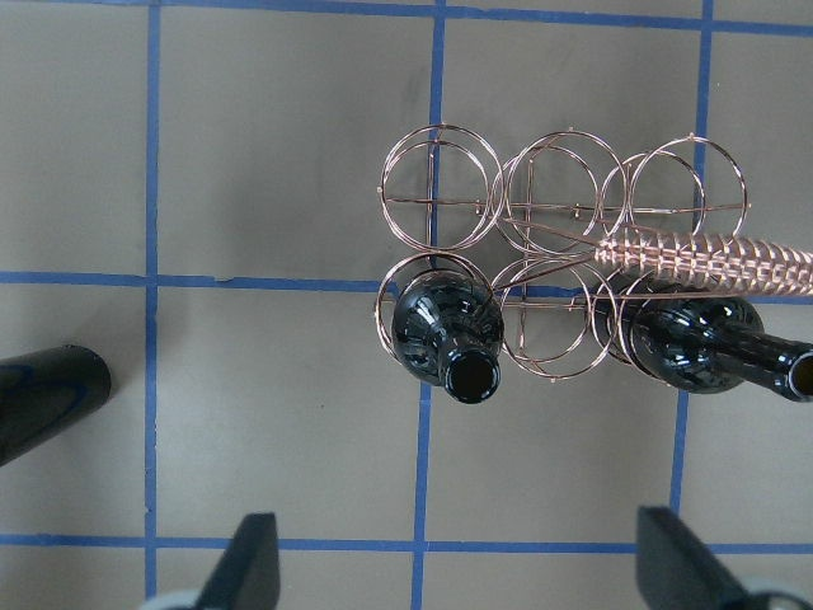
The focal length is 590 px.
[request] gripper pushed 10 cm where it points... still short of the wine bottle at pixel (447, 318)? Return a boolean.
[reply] True
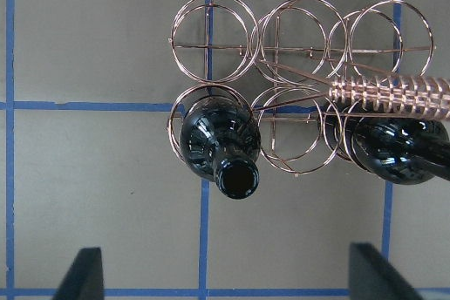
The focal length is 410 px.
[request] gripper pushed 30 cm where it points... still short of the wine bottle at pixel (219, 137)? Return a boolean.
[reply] False
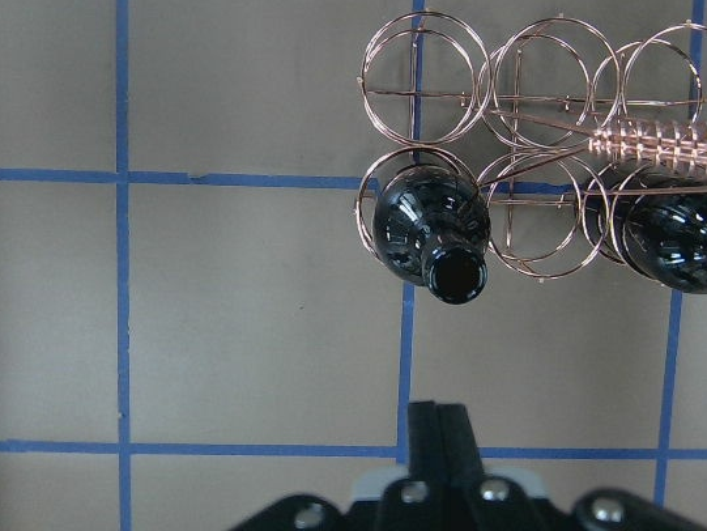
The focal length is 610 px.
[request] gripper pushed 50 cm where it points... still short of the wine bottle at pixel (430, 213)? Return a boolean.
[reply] False
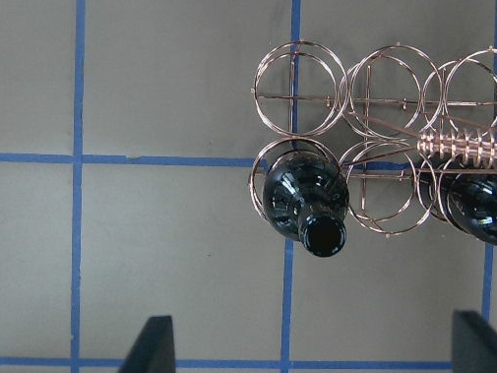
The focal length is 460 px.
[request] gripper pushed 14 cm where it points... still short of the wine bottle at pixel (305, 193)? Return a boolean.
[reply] True
